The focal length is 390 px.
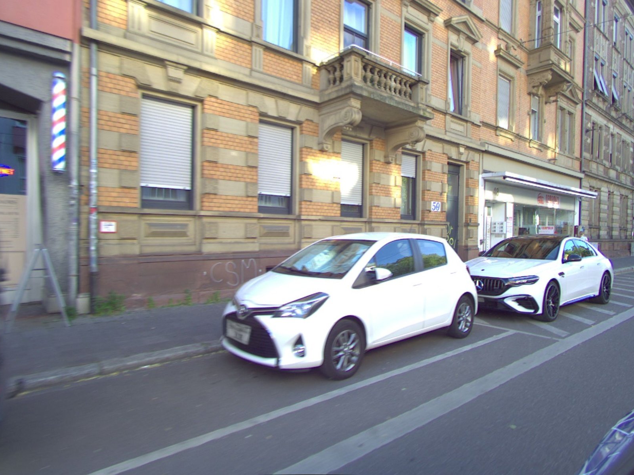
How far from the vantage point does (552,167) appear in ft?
61.3

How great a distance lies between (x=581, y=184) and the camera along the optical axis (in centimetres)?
2127

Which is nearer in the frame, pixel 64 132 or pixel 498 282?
pixel 64 132

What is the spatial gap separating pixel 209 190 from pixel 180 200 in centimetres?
61

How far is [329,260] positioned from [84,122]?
4.64 metres

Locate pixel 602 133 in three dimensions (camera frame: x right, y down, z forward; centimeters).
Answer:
(1719, -606, 2399)

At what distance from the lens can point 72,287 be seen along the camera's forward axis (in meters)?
6.09

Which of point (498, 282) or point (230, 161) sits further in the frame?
point (230, 161)

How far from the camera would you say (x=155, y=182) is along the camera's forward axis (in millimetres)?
7316

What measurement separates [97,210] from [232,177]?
2.61 meters

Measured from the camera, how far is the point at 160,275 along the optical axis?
24.0 feet

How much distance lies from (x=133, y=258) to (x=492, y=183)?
12984mm

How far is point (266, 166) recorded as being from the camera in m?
8.86

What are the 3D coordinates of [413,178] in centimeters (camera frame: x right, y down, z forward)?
(307, -180, 1253)

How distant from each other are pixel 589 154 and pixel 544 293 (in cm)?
1957

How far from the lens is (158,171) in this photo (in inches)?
289

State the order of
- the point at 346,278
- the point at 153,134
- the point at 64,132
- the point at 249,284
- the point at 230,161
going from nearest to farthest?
the point at 346,278, the point at 249,284, the point at 64,132, the point at 153,134, the point at 230,161

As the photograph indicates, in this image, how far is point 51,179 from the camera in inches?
238

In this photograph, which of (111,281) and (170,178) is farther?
(170,178)

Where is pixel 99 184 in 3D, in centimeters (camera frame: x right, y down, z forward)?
(-361, -85, 645)

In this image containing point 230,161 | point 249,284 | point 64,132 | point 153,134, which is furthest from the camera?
point 230,161

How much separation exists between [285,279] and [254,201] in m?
4.13

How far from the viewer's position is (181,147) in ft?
24.9
